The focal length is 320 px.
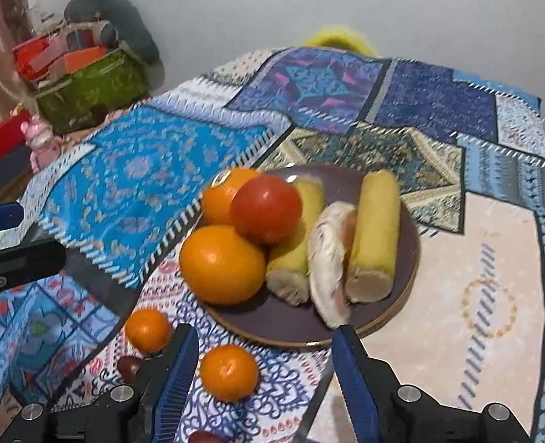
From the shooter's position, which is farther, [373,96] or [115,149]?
[373,96]

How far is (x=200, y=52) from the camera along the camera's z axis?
4.411ft

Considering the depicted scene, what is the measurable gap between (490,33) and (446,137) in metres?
0.992

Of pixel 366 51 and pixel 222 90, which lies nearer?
pixel 222 90

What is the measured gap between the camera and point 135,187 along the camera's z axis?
34.3cm

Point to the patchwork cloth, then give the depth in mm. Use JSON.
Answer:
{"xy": [149, 177], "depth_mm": 344}

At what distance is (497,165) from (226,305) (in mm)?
389

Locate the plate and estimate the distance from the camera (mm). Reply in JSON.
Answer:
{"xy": [395, 299], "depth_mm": 203}

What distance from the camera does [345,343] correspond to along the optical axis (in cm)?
10.1

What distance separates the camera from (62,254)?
12.8 centimetres

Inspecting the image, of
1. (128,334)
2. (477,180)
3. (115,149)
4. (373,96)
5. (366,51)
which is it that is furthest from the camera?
(366,51)

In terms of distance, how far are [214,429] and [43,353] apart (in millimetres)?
158

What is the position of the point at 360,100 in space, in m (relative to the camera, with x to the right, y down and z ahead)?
(0.140, -0.195, 0.472)

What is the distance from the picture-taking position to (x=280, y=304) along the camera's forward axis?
22.9 centimetres

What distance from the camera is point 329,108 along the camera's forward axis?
1.514ft

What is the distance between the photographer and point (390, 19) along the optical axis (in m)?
0.999

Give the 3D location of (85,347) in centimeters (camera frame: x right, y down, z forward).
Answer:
(-15.1, 9.8, 20.9)

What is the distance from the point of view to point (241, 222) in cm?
21.4

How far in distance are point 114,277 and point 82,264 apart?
0.129 feet
